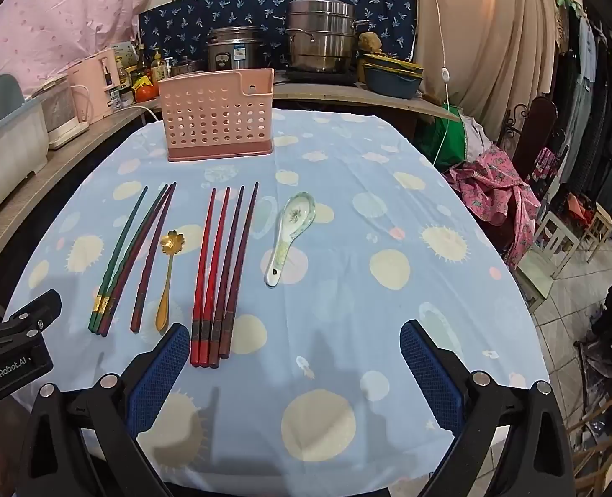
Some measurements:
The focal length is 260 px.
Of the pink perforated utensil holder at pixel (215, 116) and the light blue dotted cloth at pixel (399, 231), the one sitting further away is the pink perforated utensil holder.
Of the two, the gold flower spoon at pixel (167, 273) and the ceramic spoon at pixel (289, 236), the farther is the ceramic spoon.
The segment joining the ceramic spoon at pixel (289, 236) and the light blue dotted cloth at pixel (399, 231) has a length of 131 mm.
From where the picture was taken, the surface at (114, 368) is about 157 mm away.
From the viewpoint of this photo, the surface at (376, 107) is 818 mm away.
